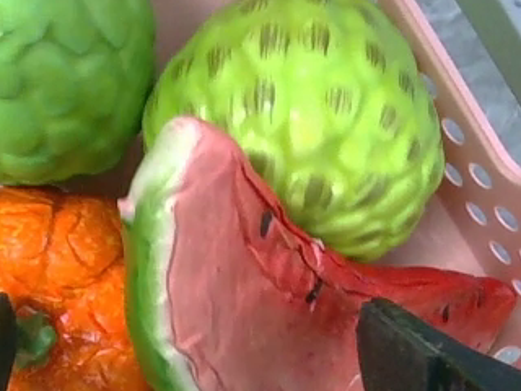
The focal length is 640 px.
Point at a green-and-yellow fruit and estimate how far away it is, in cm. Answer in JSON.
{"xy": [298, 67], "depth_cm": 13.1}
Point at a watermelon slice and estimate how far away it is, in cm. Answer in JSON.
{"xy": [243, 307], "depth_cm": 12.5}
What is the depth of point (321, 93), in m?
0.13
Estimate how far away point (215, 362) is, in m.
0.12
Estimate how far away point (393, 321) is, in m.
0.13
